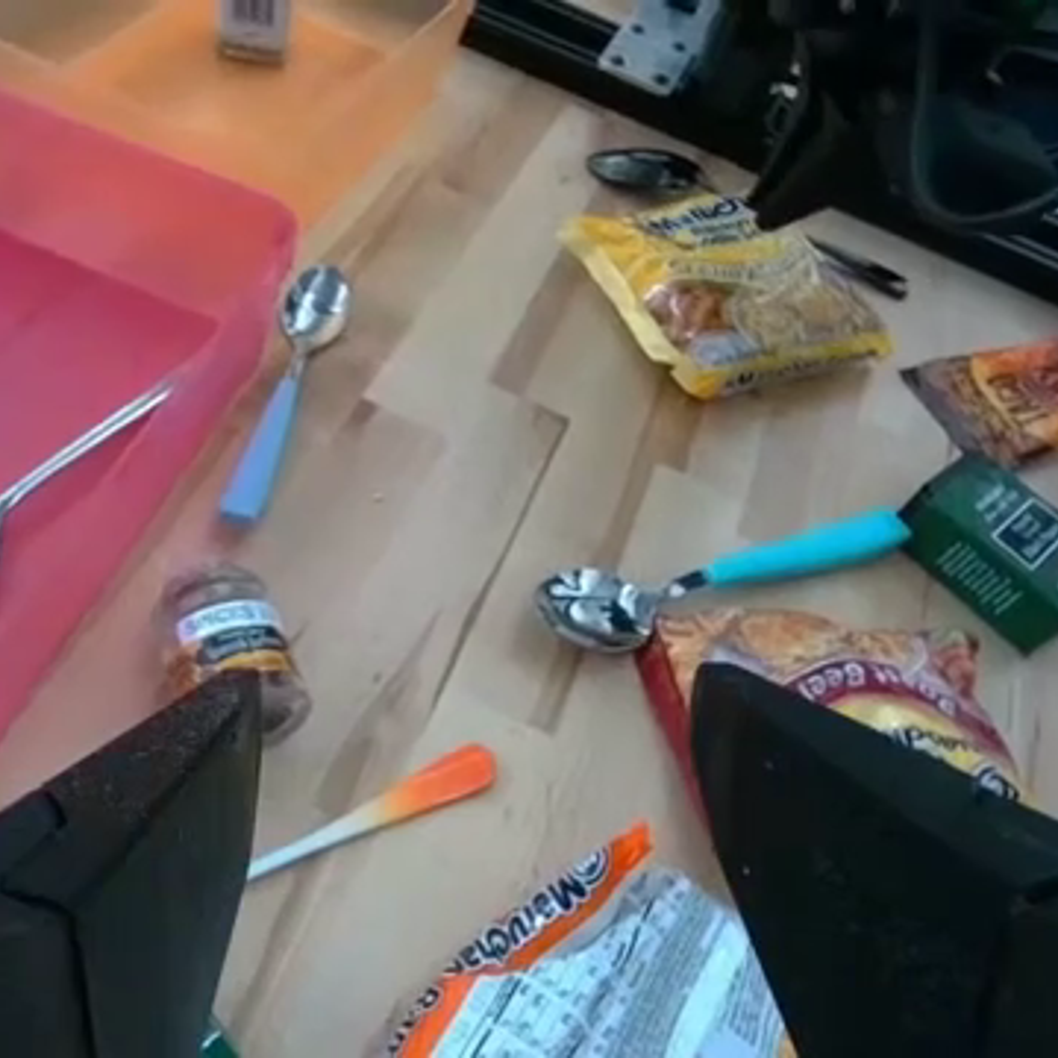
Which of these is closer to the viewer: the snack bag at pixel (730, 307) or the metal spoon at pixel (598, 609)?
That would be the metal spoon.

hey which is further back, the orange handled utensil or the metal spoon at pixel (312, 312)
The metal spoon is further.

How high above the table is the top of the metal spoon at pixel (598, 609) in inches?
Its top is 0.8 inches up.

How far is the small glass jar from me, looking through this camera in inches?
It's roughly 11.9 inches from the lens.

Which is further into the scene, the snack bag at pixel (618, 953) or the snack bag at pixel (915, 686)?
It would be the snack bag at pixel (915, 686).

